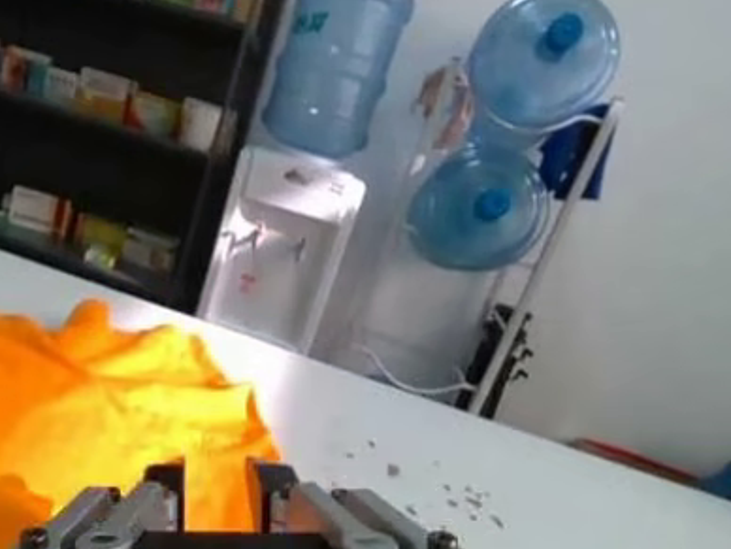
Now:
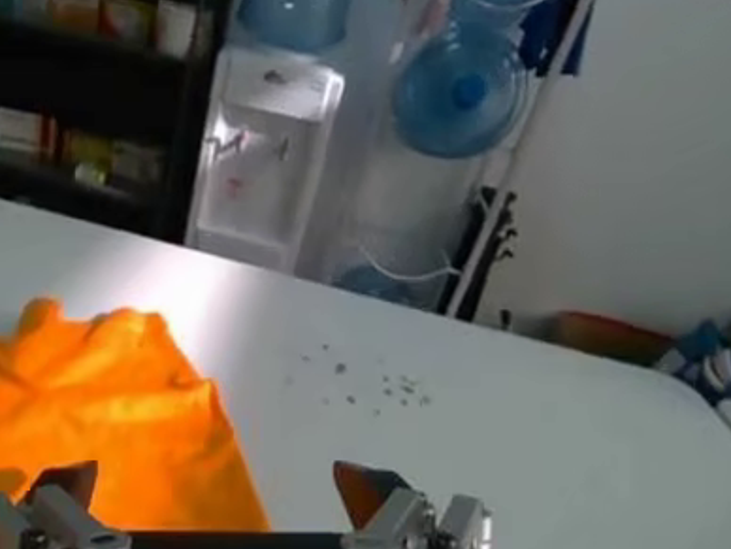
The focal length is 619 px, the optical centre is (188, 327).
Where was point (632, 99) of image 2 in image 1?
[647, 230]
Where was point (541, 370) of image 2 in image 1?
[619, 497]
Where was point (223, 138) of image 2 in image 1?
[239, 233]
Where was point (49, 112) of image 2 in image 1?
[66, 194]
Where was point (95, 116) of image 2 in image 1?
[110, 202]
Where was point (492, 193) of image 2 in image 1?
[510, 311]
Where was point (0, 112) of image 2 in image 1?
[17, 190]
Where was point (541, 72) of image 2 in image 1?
[561, 195]
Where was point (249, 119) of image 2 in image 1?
[267, 216]
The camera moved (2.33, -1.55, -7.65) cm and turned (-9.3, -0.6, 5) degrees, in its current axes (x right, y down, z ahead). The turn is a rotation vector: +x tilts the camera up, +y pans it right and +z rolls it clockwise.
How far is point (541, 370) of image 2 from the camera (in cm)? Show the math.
Same point in image 1: (619, 497)
Lens distortion: small
Without the rotation = (619, 497) rotated by (9.3, 0.6, -5) degrees = (626, 356)
Disparity in x = 626 - 541 = 85 px
Pixels from centre = 626 - 188 = 438 px
Depth = (focal length * move right - pixels from centre * move ahead) / disparity = (619 * 2.33 - 438 * (-7.65)) / 85 = (1442.27 - (-3350.7)) / 85 = 4792.97 / 85 = 56.4 cm
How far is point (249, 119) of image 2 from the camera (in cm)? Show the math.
Same point in image 1: (267, 216)
Lens distortion: small
Without the rotation = (267, 216) rotated by (9.3, 0.6, -5) degrees = (262, 101)
Disparity in y = 101 - 119 = -18 px
Pixels from centre = 101 - 327 = -226 px
Depth = (focal length * move down - pixels from centre * move ahead) / disparity = (619 * (-1.55) - (-226) * (-7.65)) / (-18) = (-959.45 - 1728.9) / (-18) = -2688.35 / (-18) = 149.4 cm
